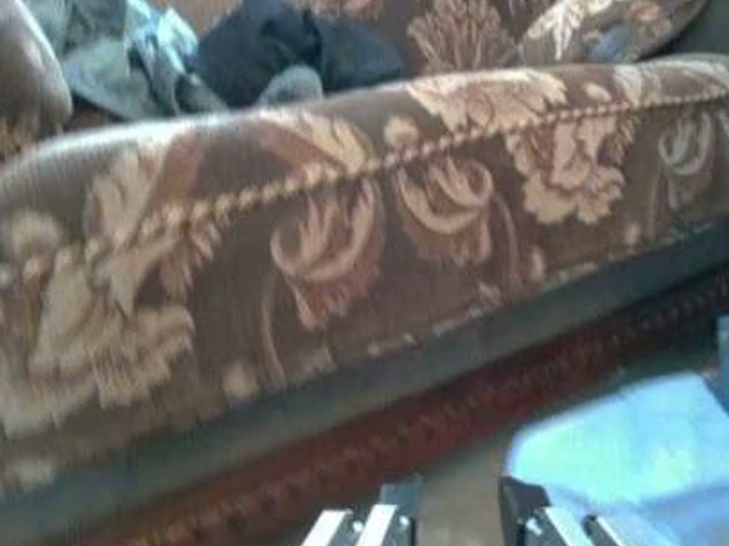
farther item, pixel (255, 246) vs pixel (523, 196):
Pixel (523, 196).
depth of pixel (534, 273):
29.7 inches.
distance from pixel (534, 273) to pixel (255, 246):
14.2 inches.
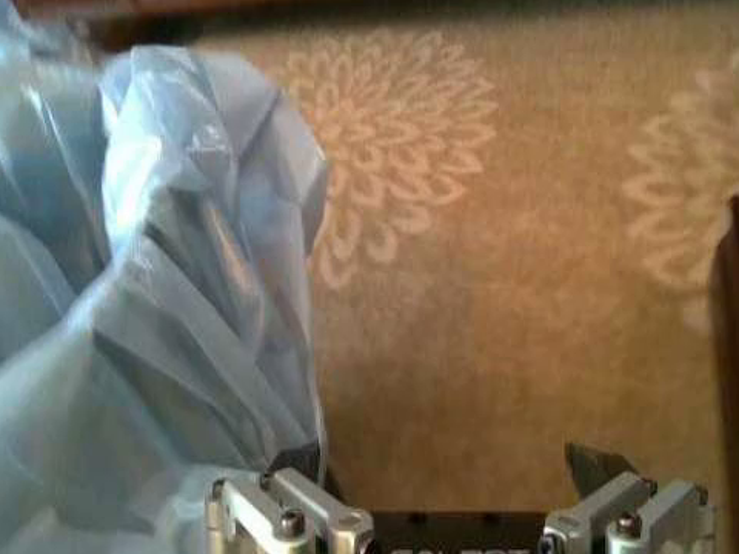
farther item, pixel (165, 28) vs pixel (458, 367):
Pixel (165, 28).
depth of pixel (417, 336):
18.2 inches.
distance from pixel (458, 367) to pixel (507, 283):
3.3 inches.
